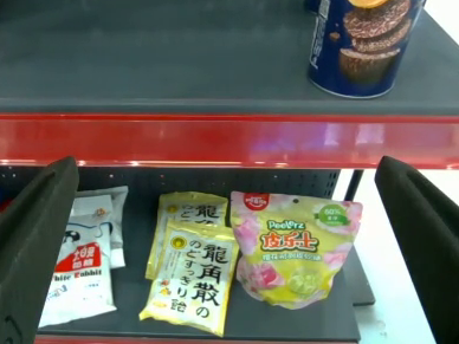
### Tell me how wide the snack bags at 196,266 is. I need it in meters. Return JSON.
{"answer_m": 0.123}

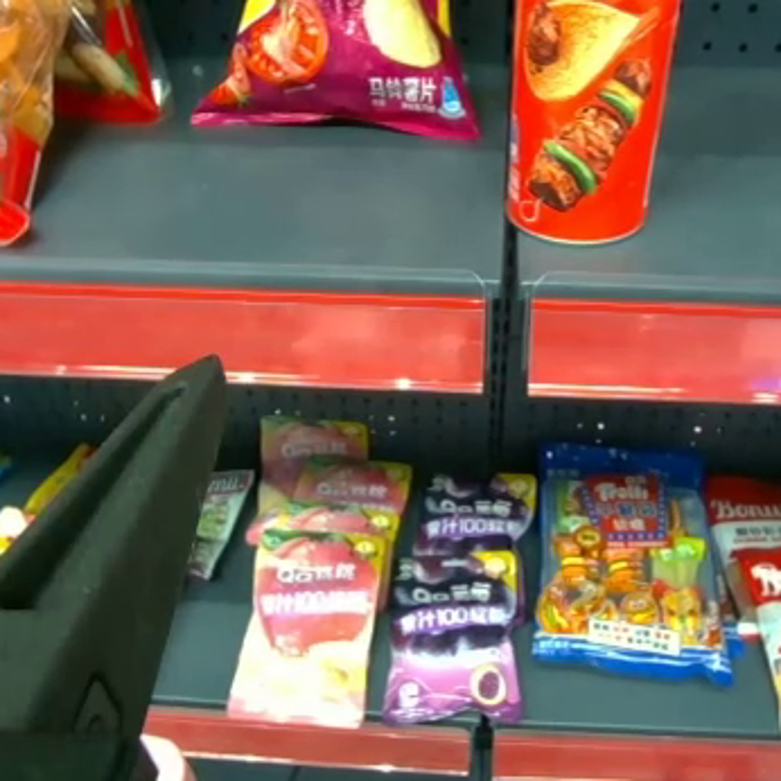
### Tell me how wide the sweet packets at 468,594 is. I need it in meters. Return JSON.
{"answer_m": 0.114}

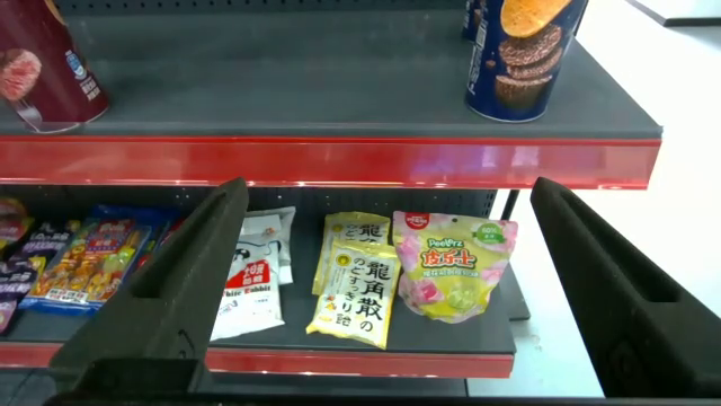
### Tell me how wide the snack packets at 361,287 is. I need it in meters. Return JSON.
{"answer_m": 0.121}

